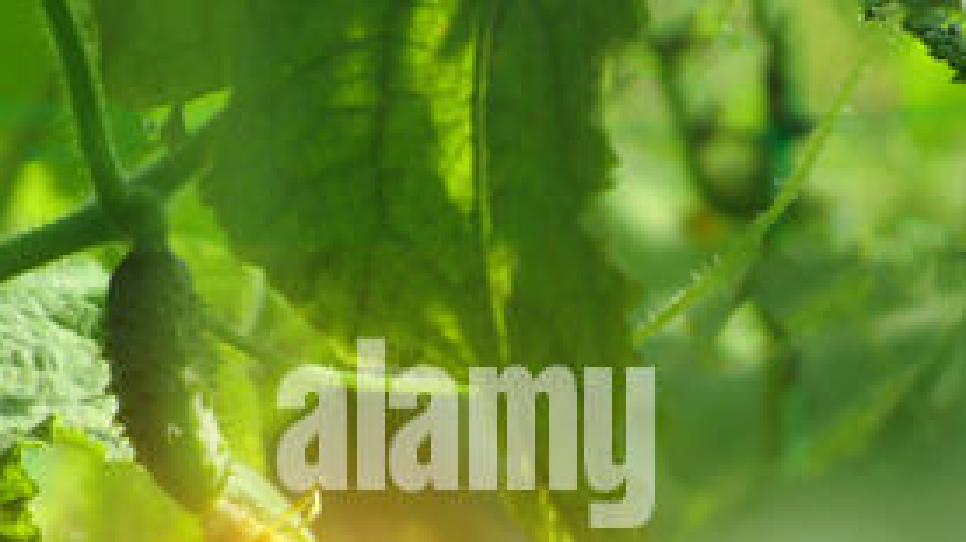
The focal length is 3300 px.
(1) Range to the young green cucumber, in centimeters?
Solution: 48.3 cm
(2) How far from the young green cucumber near (x=166, y=375) is the spot at pixel (x=435, y=131), in centimeters?
Solution: 5.5 cm
(3) What's the z-distance of the spot at pixel (x=904, y=309) from the camera, in centimeters?
Solution: 88.4 cm
